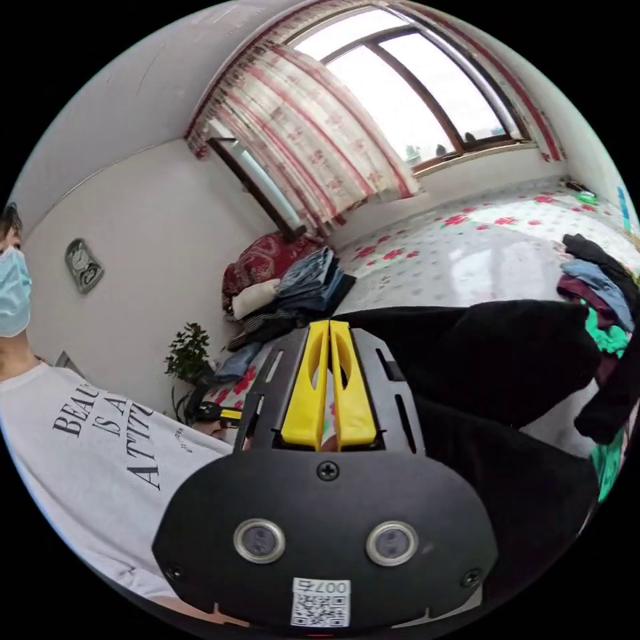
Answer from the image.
the potted plant at <190, 353>–the point at <197, 268> distance - 1.22m
the point at <259, 307> z distance from camera - 1.45m
the point at <219, 290> z distance from camera - 2.24m
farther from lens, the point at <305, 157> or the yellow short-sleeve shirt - no yellow short-sleeve shirt in view
